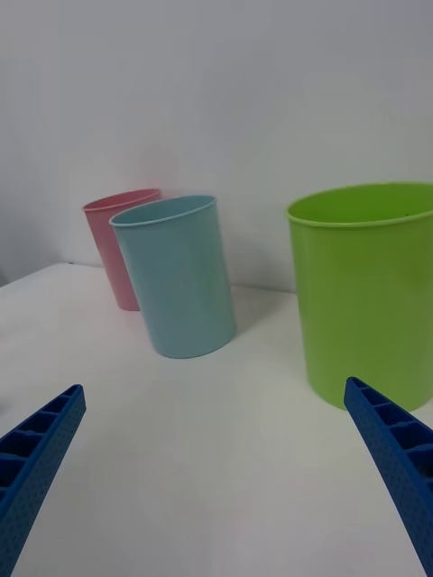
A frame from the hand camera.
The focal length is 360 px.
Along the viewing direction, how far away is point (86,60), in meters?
I'd say 0.663 m.
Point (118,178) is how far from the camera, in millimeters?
Roughly 776 mm from the viewpoint.
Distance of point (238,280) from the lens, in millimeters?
Looks like 728 mm.
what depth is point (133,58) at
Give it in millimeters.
Around 598 mm.
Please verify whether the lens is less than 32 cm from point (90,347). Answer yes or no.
No.
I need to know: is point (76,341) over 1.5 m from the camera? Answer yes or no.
No.
